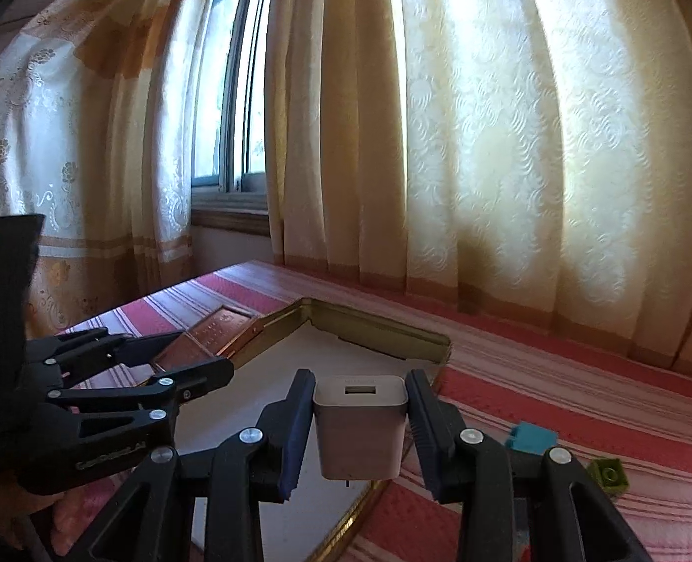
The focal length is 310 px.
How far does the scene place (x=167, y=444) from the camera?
9.7cm

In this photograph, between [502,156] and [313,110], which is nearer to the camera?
[502,156]

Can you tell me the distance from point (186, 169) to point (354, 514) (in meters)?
1.02

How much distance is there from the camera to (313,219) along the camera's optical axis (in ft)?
1.93

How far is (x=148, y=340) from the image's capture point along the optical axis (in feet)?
0.54

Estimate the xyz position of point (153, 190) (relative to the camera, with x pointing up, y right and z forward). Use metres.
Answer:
(0.289, -0.599, 0.781)

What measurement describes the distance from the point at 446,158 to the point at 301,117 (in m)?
0.28

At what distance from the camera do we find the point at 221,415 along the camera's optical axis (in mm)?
243

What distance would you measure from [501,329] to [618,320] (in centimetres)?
20.2

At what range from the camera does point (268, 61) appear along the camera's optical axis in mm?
525

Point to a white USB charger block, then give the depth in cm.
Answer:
(361, 424), 9.9 cm

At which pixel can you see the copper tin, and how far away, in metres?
(216,337), 0.179 metres

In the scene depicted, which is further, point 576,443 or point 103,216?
point 103,216

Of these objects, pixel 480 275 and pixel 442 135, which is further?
pixel 480 275

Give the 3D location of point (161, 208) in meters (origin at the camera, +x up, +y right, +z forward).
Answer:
(0.233, -0.571, 0.803)

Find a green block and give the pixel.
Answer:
(608, 473)

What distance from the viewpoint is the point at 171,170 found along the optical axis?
2.621 feet

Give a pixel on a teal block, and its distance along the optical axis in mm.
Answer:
[531, 436], 188 mm

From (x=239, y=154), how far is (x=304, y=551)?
100.6cm

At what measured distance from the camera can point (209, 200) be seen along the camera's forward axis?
92.5 centimetres

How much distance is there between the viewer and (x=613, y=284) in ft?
1.03
